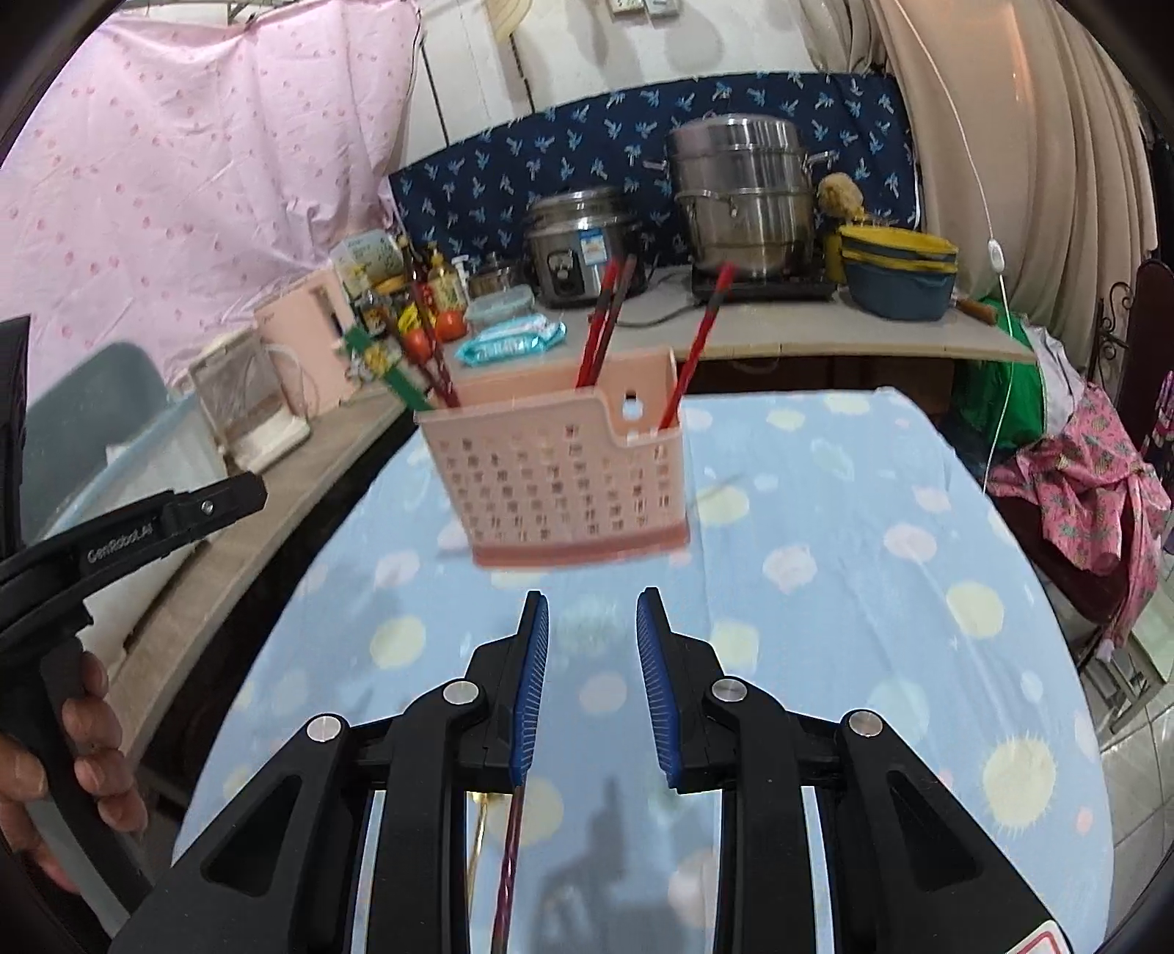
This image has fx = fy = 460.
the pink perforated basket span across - 18 centimeters
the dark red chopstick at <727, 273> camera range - 29 centimeters
